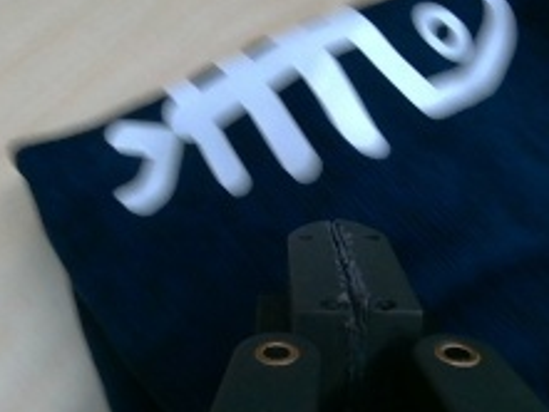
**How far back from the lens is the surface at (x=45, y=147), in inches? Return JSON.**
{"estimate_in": 7.0}

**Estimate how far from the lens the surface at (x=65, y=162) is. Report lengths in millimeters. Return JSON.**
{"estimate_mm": 177}

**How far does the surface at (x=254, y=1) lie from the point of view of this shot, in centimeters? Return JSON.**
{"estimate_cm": 25.6}

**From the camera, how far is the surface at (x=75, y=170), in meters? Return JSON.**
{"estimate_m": 0.175}

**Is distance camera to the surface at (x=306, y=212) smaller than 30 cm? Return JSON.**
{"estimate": true}

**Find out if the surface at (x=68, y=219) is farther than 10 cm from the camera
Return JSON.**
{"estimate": true}

